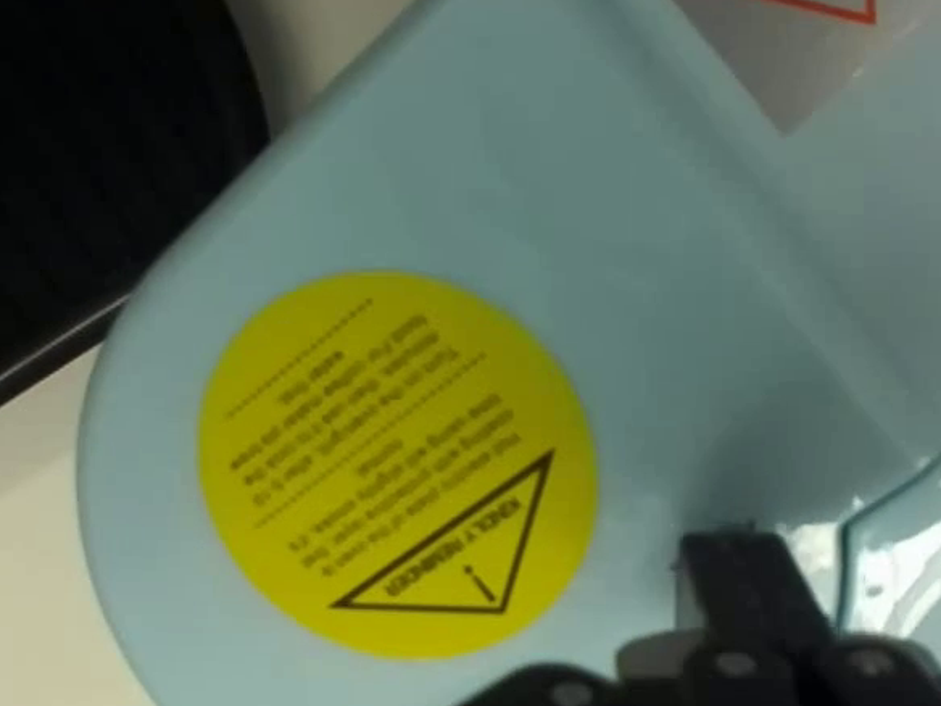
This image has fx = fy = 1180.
Query: Give your best guess for how wide the yellow sticker is. (in cm) Tell me briefly.
Result: Width-wise, the yellow sticker comes in at 6.4cm.
Query: Depth reading at the yellow sticker (cm)? Tell me briefly.
Result: Relative to the camera, the yellow sticker sits at a depth of 18.5cm.
